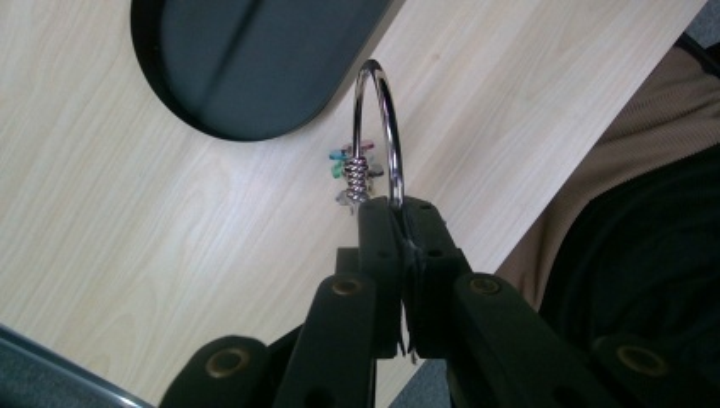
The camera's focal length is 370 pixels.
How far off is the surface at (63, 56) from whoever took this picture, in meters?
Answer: 0.287
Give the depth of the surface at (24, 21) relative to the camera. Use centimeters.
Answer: 28.2
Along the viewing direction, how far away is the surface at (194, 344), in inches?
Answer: 13.4
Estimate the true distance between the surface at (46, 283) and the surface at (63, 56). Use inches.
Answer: 7.7
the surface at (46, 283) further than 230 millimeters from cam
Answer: yes
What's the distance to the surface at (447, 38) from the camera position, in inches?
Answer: 11.4
